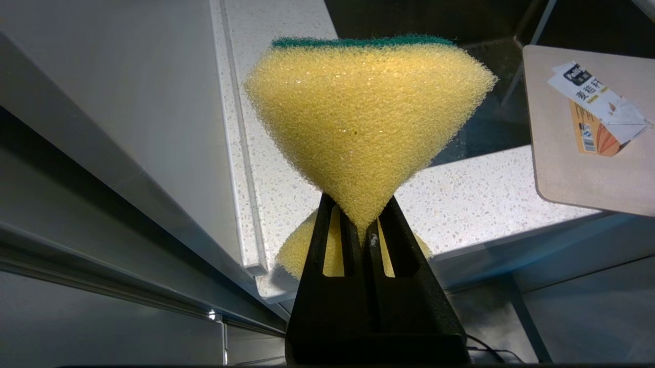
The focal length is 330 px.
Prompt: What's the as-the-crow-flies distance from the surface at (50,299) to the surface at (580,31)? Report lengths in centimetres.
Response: 85.4 centimetres

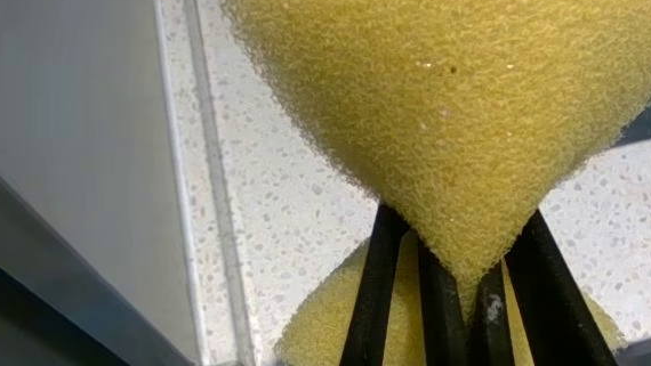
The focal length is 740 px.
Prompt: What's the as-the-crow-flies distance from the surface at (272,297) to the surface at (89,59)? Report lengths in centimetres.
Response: 15.4 centimetres

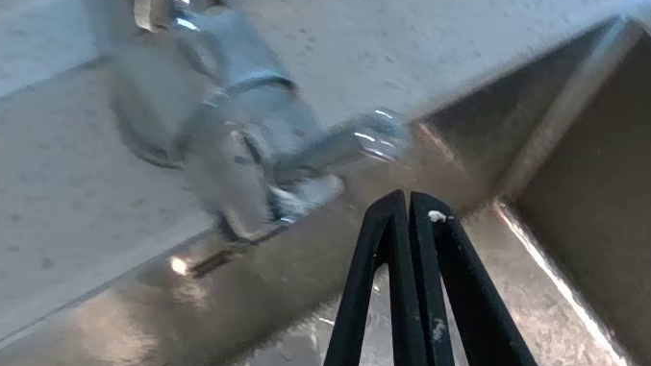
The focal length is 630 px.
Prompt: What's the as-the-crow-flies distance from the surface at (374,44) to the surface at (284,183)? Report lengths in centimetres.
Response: 14.3 centimetres

